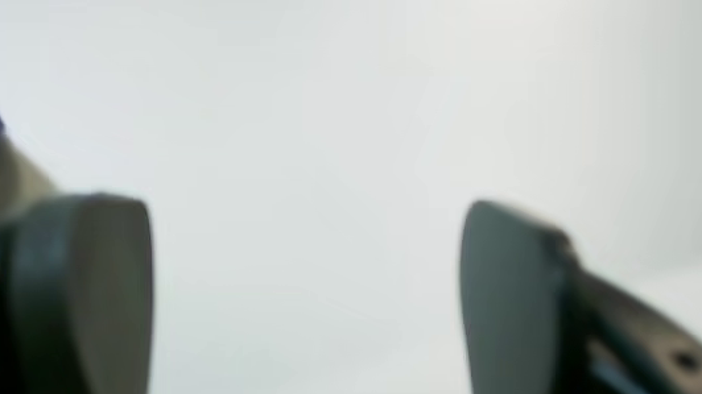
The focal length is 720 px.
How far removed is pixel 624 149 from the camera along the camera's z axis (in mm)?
275

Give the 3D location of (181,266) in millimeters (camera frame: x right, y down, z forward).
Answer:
(-52, 22, 218)

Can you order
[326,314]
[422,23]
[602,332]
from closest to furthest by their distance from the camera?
1. [602,332]
2. [326,314]
3. [422,23]

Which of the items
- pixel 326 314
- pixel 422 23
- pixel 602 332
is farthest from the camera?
pixel 422 23

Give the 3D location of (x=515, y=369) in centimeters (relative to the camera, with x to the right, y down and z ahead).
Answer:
(2.1, 2.3, 9.4)

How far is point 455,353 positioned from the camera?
0.224m

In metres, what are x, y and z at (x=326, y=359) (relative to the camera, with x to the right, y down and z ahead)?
(-0.008, 0.049, 0.214)

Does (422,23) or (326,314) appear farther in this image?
(422,23)

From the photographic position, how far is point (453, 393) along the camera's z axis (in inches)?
8.59

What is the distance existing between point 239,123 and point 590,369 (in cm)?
18.1

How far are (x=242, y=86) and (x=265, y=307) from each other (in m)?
0.080

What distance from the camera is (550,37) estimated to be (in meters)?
0.291

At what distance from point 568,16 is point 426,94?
0.235ft

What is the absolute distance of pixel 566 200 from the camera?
0.851ft

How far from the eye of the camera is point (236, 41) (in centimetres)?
26.1

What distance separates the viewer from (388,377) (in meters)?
0.216

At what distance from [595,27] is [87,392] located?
0.871 feet

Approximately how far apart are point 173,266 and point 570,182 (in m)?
0.141

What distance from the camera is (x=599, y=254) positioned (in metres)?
0.252

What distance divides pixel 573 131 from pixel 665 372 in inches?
8.25

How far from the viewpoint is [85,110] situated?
0.236m

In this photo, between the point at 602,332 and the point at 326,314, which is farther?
the point at 326,314
